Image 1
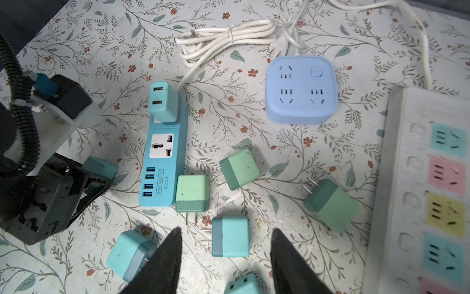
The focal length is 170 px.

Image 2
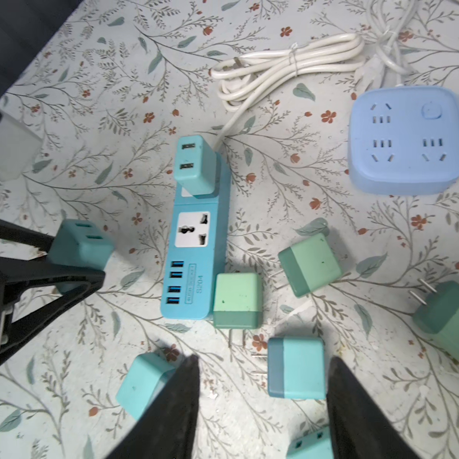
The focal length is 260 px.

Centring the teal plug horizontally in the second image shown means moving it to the left.
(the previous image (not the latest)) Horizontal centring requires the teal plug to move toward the left.
